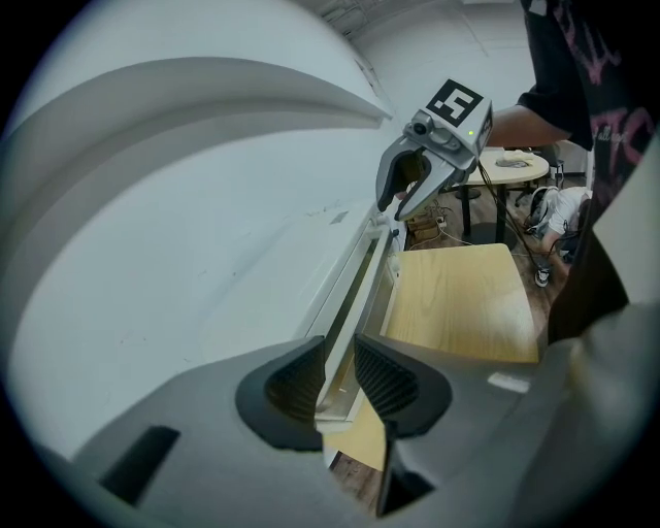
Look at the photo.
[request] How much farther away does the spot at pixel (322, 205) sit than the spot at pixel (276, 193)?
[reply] Close to 16 centimeters.
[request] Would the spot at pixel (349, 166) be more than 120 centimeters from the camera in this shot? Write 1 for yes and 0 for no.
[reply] 0
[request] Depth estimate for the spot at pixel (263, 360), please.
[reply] Its depth is about 7 centimeters.
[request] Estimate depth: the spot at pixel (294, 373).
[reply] I'd say 7 centimeters.
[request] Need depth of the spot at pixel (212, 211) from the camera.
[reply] Its depth is about 29 centimeters.
